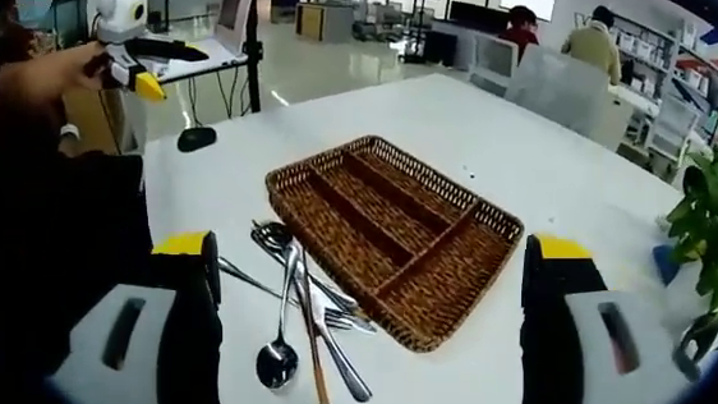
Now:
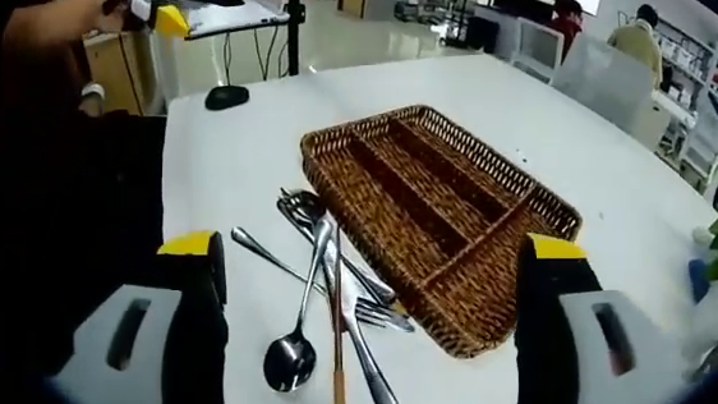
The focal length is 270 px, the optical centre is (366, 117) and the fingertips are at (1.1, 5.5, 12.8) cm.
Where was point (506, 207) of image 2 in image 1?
[448, 223]
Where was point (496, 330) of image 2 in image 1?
[448, 327]
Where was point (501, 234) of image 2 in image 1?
[448, 246]
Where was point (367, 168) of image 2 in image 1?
[325, 197]
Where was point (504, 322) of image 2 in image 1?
[455, 320]
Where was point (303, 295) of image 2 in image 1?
[281, 309]
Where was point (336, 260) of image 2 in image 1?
[305, 277]
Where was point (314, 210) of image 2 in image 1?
[283, 237]
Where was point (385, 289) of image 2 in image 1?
[348, 300]
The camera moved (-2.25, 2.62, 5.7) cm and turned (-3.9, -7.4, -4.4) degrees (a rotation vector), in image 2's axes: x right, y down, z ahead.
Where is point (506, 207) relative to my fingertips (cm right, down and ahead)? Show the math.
Same point in image 1: (448, 223)
Lens distortion: too large to triangulate
Depth by eye ~ 29.9 cm
Right of the camera ~ 17.9 cm
Down from the camera ~ 11.5 cm
From the fingertips = (right, down, depth) - fingertips = (17.9, 11.5, 29.9) - (1.1, 5.5, 12.8) = (16.8, 6.0, 17.1) cm
Would the fingertips close on that exact spot? no
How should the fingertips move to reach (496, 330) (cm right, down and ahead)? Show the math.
Same point in image 1: (448, 327)
Lens distortion: too large to triangulate
Depth by eye ~ 19.1 cm
Right of the camera ~ 13.5 cm
Down from the camera ~ 22.2 cm
From the fingertips = (right, down, depth) - fingertips = (13.5, 22.2, 19.1) - (1.1, 5.5, 12.8) = (12.4, 16.7, 6.3) cm
Would the fingertips close on that exact spot? no
